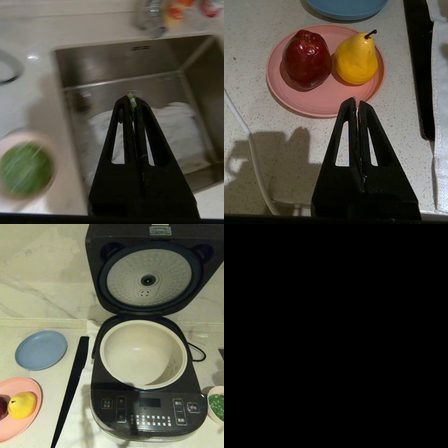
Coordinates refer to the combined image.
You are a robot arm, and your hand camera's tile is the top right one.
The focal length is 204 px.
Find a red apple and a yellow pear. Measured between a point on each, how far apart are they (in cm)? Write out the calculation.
Red apple: at (306, 59), depth ≈ 27.5 cm
Yellow pear: at (356, 59), depth ≈ 29.3 cm
Gap in the image plane ≈ 7.0 cm
Depth gap = 29.3 - 27.5 = 1.8 cm
Distance = √(gap in the image plane² + depth gap²) = √(7.0² + 1.8²) = 7.2 cm
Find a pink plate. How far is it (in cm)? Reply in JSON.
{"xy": [322, 102], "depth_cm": 32.6}
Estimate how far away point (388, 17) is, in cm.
44.5
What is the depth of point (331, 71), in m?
0.351
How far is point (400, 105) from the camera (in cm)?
33.7
